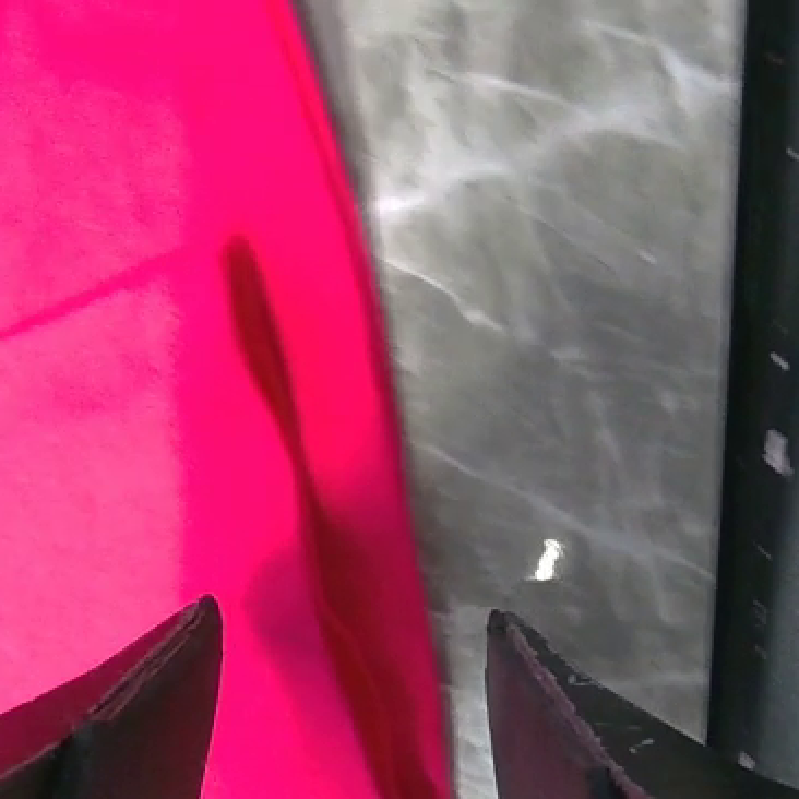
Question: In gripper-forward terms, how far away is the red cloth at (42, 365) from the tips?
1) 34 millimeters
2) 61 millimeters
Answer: 2)

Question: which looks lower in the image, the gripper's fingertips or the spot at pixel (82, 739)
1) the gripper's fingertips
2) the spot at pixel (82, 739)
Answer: 2)

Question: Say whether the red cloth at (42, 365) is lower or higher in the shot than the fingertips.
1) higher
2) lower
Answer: 1)

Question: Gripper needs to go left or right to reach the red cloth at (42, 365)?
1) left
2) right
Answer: 1)

